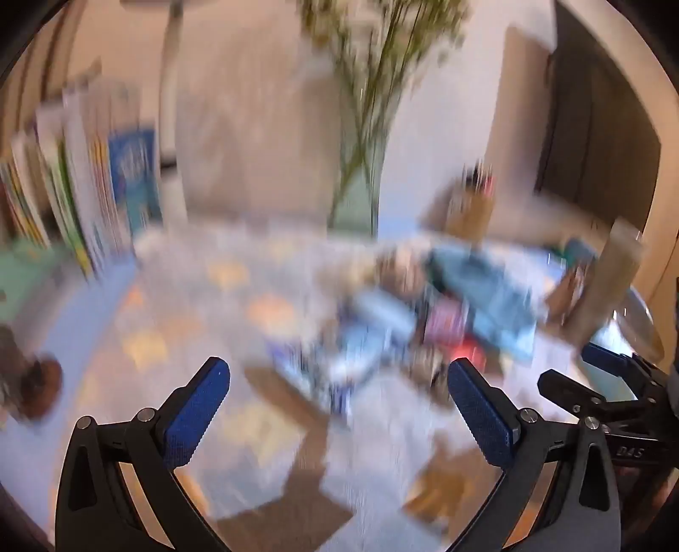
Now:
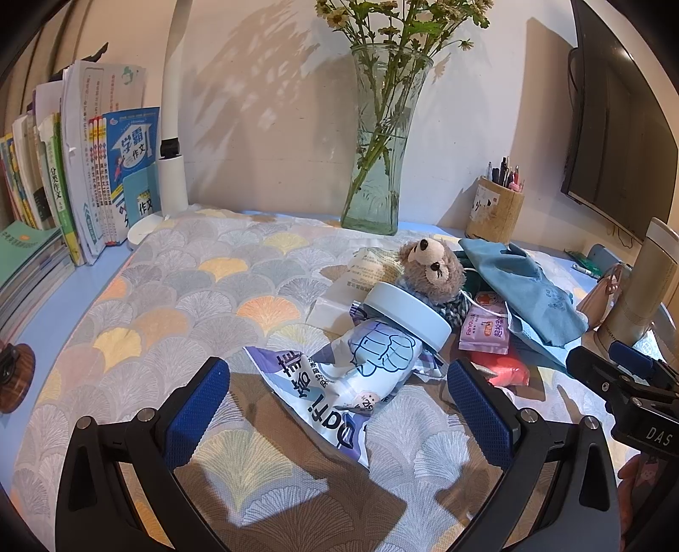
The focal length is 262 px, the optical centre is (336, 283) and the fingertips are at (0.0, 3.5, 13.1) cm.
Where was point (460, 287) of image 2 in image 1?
[424, 291]
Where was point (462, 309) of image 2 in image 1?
[427, 308]
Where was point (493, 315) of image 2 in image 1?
[452, 312]
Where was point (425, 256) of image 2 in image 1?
[394, 272]
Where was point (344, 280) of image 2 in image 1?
[331, 284]
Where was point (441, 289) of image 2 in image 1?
[409, 294]
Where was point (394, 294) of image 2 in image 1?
[371, 298]
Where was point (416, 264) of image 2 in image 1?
[387, 277]
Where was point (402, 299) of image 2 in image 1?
[375, 304]
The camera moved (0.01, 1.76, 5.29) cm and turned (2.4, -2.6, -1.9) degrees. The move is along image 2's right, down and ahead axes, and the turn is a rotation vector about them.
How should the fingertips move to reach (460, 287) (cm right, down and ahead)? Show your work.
Same point in image 1: (424, 291)
Lens distortion: too large to triangulate
Estimated depth ≈ 18.3 cm
Right of the camera ≈ 9.4 cm
Down from the camera ≈ 0.3 cm
From the fingertips = (right, down, depth) - fingertips = (9.4, 0.3, 18.3) - (0.0, 3.5, 13.1) = (9.4, -3.2, 5.2) cm
Between the fingers? no
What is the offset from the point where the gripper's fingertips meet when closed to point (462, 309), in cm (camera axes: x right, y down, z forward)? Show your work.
Same point in image 1: (427, 308)
Lens distortion: too large to triangulate
Estimated depth ≈ 19.8 cm
Right of the camera ≈ 10.4 cm
Down from the camera ≈ 2.2 cm
From the fingertips = (right, down, depth) - fingertips = (10.4, 2.2, 19.8) - (0.0, 3.5, 13.1) = (10.4, -1.3, 6.7) cm
Between the fingers? no
